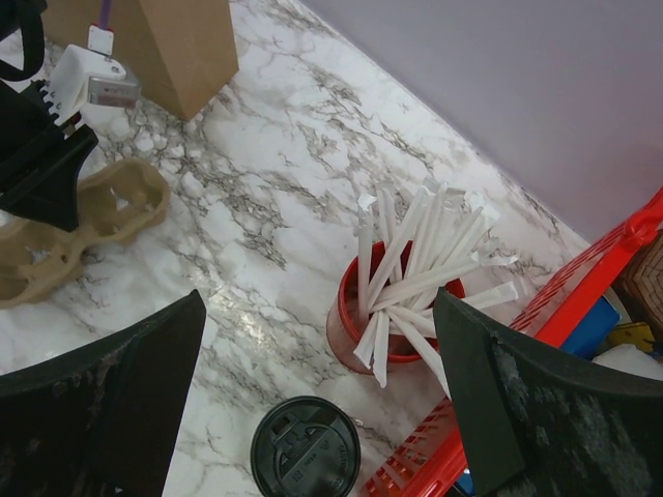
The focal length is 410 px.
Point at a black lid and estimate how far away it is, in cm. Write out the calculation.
Location: (305, 449)
Edges: (252, 446), (359, 446)
Size in pixels = 359 - 252 = 107 px
Real size ~ 8.8 cm
Depth = focal length * real size / size in pixels = 410 * 8.8 / 107 = 33.7 cm
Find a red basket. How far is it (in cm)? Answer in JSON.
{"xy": [427, 465], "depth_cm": 22.9}
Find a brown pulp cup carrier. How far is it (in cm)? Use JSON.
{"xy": [122, 199], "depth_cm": 49.8}
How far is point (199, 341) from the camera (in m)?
0.144
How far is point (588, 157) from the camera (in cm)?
48.2
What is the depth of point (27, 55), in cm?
30.3
